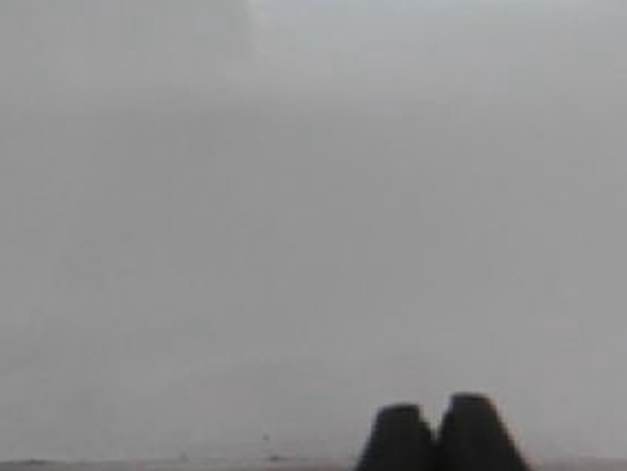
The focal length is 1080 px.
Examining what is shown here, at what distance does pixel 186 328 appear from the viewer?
0.236 m

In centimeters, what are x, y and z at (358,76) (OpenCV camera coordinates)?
(1.0, -3.4, 23.3)

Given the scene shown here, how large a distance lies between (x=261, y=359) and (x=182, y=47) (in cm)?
6.9

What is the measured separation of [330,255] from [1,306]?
0.228ft

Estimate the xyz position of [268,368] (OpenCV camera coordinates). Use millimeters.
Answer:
(-9, 28, 235)

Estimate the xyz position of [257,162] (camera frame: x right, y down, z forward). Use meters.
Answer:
(-0.012, -0.016, 0.235)

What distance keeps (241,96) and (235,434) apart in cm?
7.2

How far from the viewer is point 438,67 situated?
23.1 cm

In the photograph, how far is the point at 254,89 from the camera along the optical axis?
9.27 inches

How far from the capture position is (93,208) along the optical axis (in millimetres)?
238

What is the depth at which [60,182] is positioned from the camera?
0.783 ft

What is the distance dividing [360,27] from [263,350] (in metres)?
0.072

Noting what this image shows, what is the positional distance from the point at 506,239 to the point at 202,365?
0.230 ft

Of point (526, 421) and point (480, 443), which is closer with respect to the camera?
point (480, 443)

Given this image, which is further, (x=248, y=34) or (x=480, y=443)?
(x=248, y=34)

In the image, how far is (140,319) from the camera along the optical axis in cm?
23.7

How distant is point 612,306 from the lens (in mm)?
226

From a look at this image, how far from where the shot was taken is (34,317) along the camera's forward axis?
9.40 inches

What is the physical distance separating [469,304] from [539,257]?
0.018m

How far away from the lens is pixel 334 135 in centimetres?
23.3

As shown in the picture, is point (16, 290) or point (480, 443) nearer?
point (480, 443)
